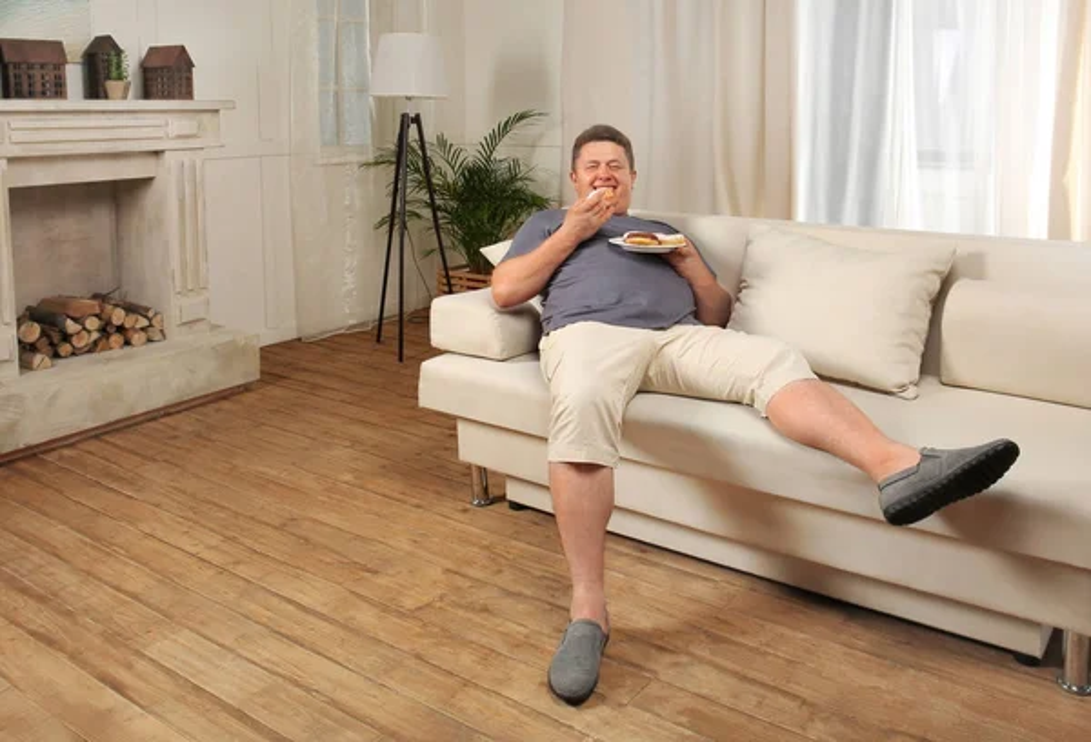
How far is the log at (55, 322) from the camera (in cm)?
390.8
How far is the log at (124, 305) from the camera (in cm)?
418.8
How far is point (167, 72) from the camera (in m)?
4.105
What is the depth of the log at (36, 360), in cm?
375.0
